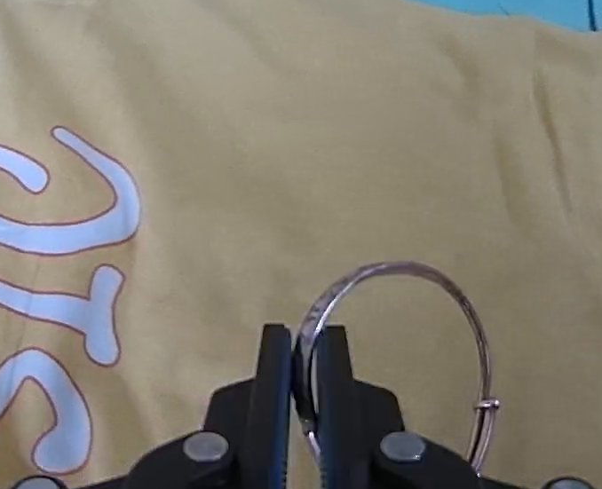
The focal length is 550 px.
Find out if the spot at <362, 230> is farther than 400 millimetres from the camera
no

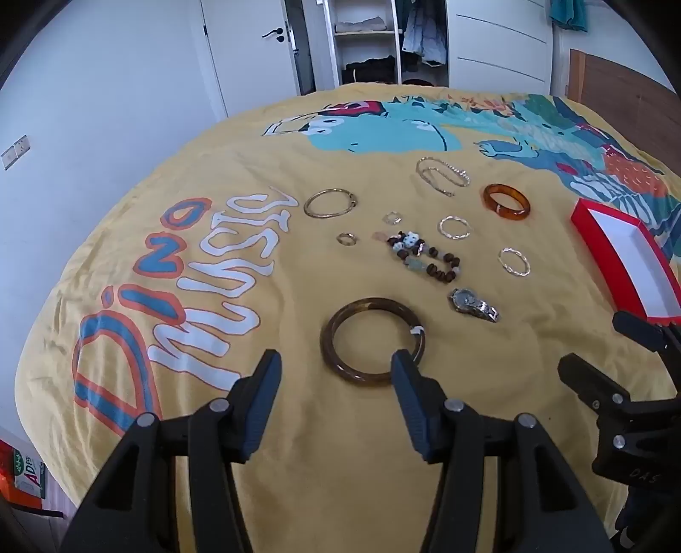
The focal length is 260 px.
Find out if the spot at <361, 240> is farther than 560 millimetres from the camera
no

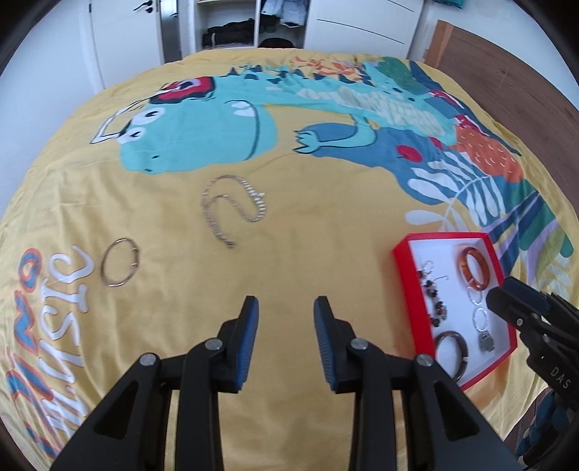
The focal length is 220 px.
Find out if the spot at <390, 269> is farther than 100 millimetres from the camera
yes

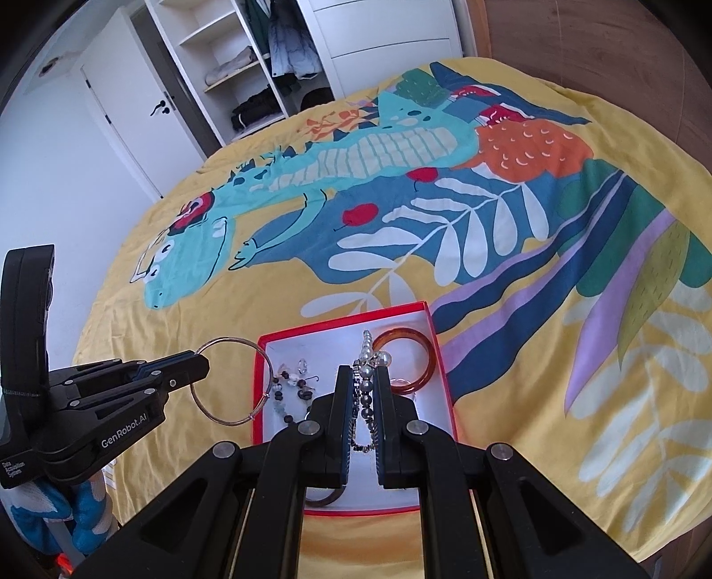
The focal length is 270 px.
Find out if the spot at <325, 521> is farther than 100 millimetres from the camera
yes

